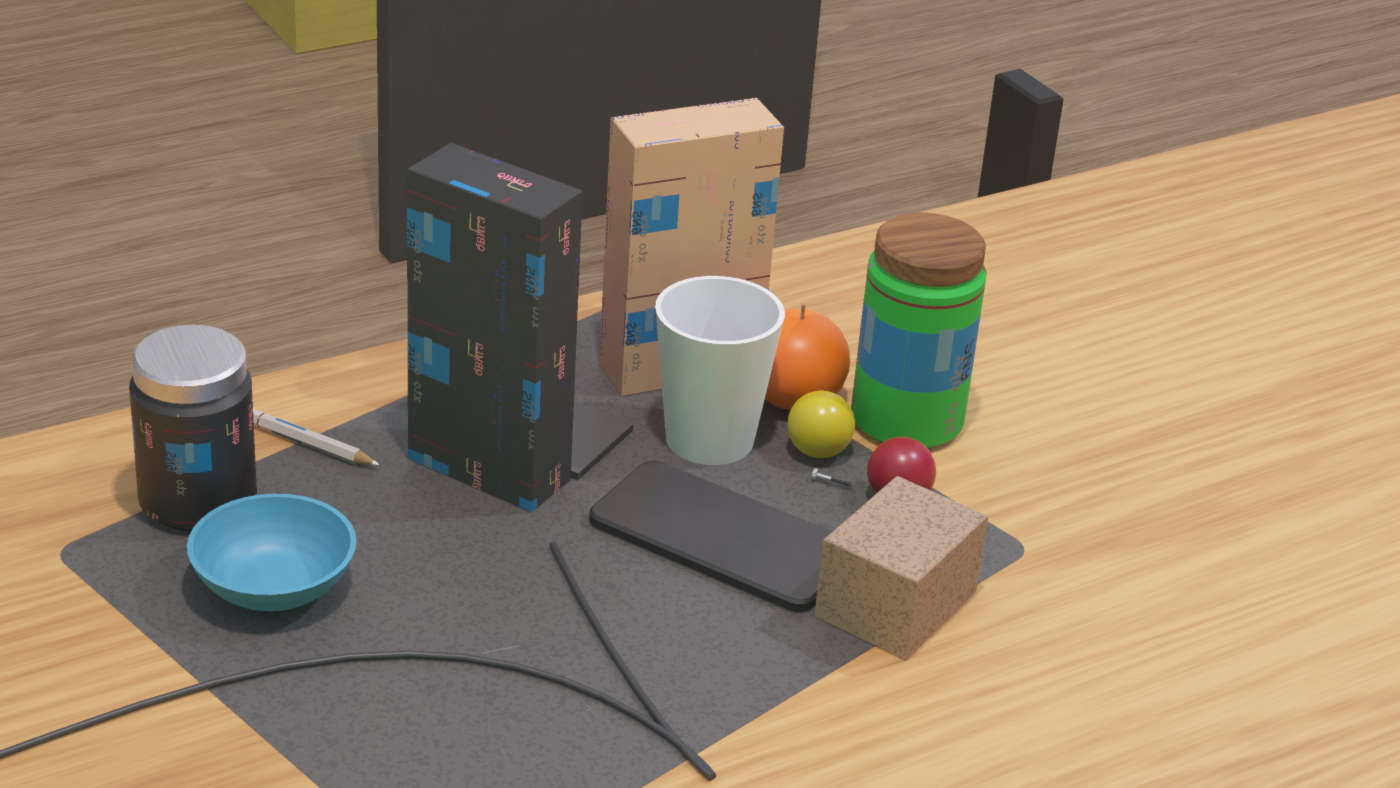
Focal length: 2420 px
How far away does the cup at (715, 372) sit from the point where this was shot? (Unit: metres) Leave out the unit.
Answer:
1.37
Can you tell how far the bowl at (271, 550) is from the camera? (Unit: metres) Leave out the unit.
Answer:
1.32
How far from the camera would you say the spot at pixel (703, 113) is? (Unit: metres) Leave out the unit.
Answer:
1.42
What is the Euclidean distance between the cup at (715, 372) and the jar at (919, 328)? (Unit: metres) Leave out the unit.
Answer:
0.12
